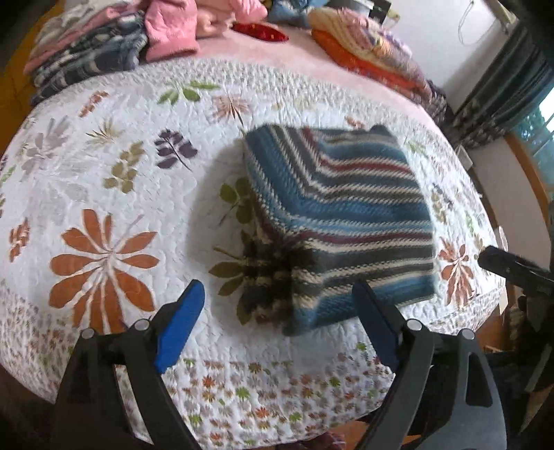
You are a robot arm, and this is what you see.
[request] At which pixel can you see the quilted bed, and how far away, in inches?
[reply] x=104, y=173, 8.7 inches
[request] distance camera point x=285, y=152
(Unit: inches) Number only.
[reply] 8.9
